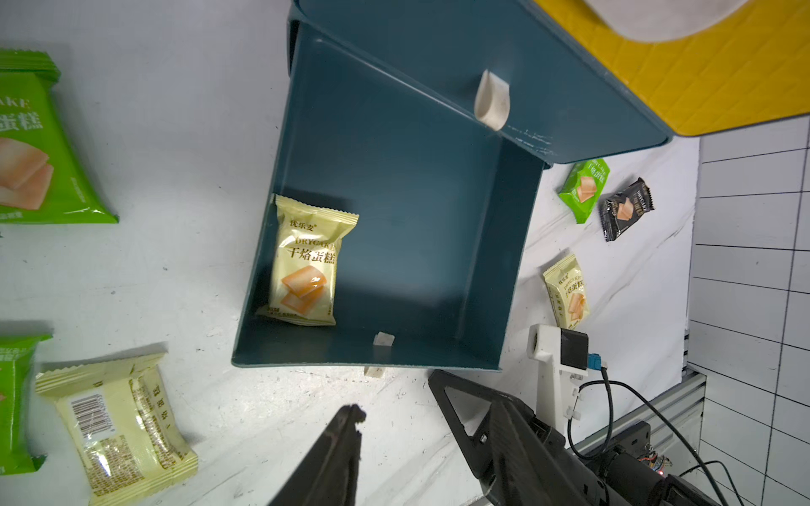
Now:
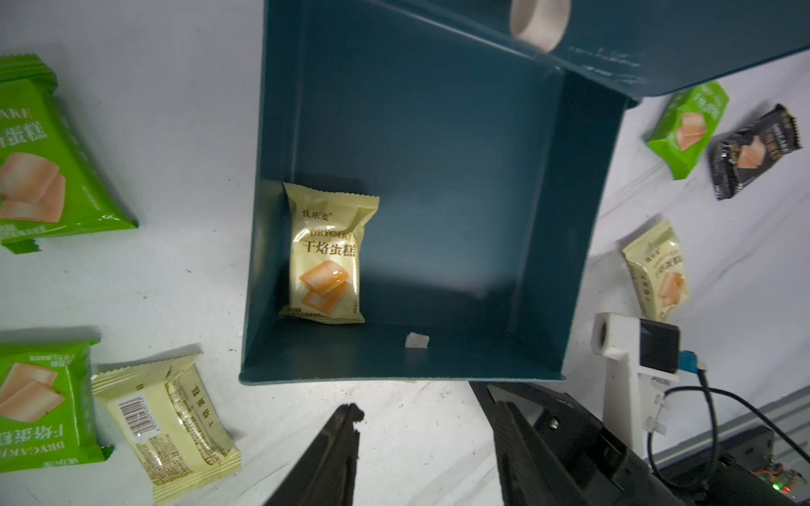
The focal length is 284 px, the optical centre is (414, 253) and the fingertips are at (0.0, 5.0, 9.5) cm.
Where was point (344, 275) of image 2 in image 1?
[323, 280]
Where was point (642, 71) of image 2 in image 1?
[552, 147]
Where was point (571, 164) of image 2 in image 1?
[506, 204]
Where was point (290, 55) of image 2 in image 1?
[294, 92]
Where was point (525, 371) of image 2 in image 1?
[470, 363]
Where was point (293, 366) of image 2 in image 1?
[277, 353]
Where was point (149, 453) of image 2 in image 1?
[97, 458]
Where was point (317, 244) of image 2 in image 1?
[301, 251]
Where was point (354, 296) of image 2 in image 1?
[329, 299]
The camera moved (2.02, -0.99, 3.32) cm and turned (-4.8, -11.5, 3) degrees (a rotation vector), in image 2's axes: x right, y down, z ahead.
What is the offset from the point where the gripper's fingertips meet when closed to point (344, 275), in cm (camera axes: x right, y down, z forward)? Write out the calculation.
Match in image 1: (323, 280)
Lens distortion: small
Without the rotation = (323, 280) rotated by (4.8, 11.5, -3) degrees = (384, 258)
Disparity in x = 384 − 344 = 40 px
Pixels from centre = 384 − 414 = -30 px
Depth = (focal length × move right − pixels from centre × move ahead) / disparity = (284 × 2.02 − (-30) × 3.32) / 40 = (573.68 − (-99.6)) / 40 = 673.28 / 40 = 16.8 cm
Right of the camera = (x − centre x) × depth / focal length = (344 − 414) × 16.8 / 284 = -4.1 cm
Down from the camera = (y − centre y) × depth / focal length = (275 − 253) × 16.8 / 284 = 1.3 cm
Offset = (right, down, depth) − fingertips = (-4.1, 1.3, 16.8) − (0.0, 5.0, 9.5) = (-4.1, -3.7, 7.3) cm
Would closing now pinch that exact spot? no
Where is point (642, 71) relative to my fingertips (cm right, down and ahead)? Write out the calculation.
Match in image 1: (552, 147)
Lens distortion: small
Without the rotation = (552, 147) rotated by (4.8, 11.5, -3) degrees = (631, 92)
Disparity in y = 92 − 71 = 21 px
Pixels from centre = 92 − 253 = -161 px
Depth = (focal length × move down − pixels from centre × move ahead) / disparity = (284 × (-0.99) − (-161) × 3.32) / 21 = (-281.16 − (-534.52)) / 21 = 253.36 / 21 = 12.1 cm
Right of the camera ≈ 9.7 cm
Down from the camera ≈ -7.3 cm
Offset = (right, down, depth) − fingertips = (9.7, -7.3, 12.1) − (0.0, 5.0, 9.5) = (9.7, -12.3, 2.6) cm
Would closing now pinch that exact spot? no
